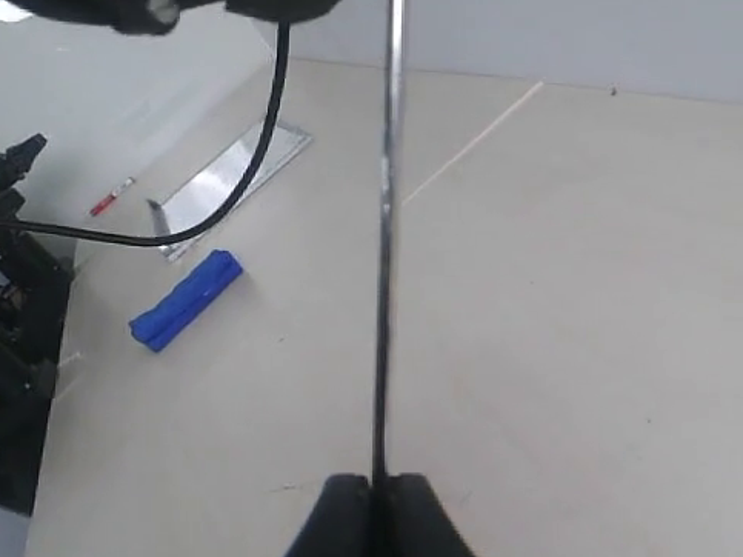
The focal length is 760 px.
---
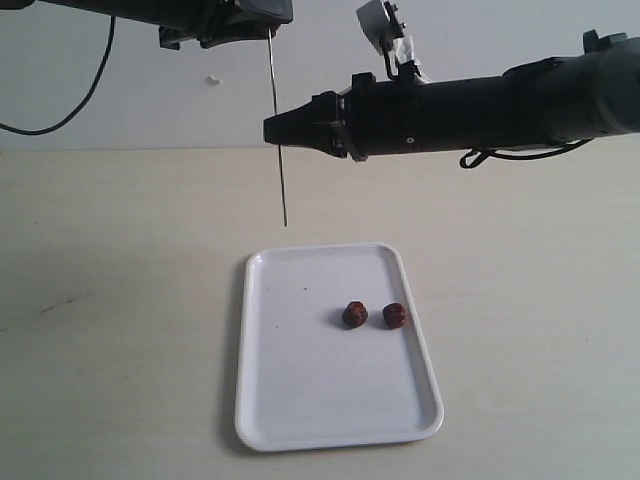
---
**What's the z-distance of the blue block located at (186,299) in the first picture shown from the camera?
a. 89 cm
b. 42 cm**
a. 89 cm

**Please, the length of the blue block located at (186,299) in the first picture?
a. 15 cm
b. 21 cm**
a. 15 cm

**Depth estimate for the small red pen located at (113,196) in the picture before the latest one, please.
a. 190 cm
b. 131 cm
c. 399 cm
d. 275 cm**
a. 190 cm

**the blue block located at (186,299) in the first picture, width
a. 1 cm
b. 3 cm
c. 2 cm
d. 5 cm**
d. 5 cm

